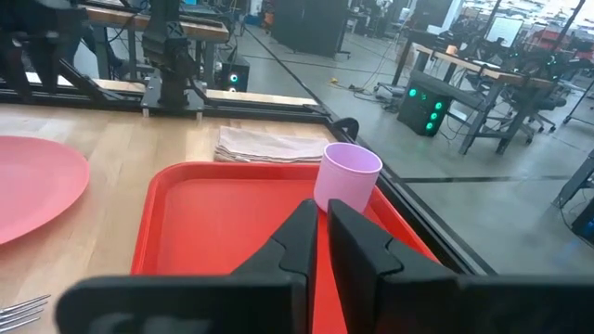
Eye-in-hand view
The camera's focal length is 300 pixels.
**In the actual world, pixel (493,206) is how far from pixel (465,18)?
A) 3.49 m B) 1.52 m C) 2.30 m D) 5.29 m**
C

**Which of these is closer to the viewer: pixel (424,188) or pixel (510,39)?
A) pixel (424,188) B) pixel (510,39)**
A

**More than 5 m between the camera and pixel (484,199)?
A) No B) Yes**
A

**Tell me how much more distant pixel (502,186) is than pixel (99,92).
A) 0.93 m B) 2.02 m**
B

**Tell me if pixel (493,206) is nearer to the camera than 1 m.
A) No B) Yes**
A

